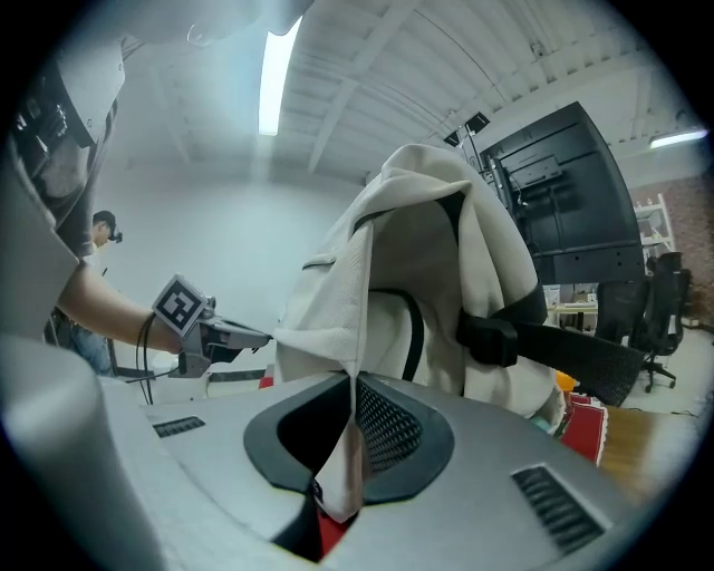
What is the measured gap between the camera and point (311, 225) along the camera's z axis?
2.338 metres

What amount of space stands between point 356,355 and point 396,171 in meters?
0.130

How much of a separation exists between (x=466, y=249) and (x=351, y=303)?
0.282 feet

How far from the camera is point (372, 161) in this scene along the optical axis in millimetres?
2430

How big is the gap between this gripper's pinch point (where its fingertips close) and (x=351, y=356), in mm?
13

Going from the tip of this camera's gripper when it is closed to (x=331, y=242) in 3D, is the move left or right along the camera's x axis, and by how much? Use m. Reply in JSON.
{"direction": "left", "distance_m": 0.030}

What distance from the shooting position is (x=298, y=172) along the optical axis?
2.276m

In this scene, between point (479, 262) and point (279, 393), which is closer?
point (279, 393)

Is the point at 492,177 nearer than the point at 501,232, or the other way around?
the point at 501,232

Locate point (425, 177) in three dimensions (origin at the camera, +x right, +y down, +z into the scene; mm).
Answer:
(53, -81, 110)

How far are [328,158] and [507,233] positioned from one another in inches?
119.18

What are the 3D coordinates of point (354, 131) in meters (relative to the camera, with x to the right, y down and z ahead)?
(-0.017, -2.076, 1.823)

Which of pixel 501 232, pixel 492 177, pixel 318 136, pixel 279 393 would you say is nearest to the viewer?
pixel 279 393

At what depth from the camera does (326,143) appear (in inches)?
78.77

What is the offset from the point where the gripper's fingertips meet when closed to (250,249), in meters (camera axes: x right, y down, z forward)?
(-1.361, -0.506, 1.863)

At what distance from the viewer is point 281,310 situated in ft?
6.949

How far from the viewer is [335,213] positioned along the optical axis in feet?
8.197

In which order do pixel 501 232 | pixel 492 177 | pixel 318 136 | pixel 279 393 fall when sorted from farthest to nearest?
1. pixel 318 136
2. pixel 492 177
3. pixel 501 232
4. pixel 279 393

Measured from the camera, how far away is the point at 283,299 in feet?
7.014

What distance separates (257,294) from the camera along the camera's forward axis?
1.990 meters

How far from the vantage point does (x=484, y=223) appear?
3.91 inches

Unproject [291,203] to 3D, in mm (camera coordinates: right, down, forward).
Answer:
(-922, -1166, 2221)

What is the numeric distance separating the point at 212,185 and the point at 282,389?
2933 mm

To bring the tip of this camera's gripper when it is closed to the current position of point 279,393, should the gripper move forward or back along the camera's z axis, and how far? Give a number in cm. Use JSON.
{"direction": "back", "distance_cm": 3.6}

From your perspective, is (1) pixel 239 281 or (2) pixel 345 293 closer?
(2) pixel 345 293

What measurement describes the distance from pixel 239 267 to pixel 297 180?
5.047 feet

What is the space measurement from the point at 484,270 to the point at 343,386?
0.399ft
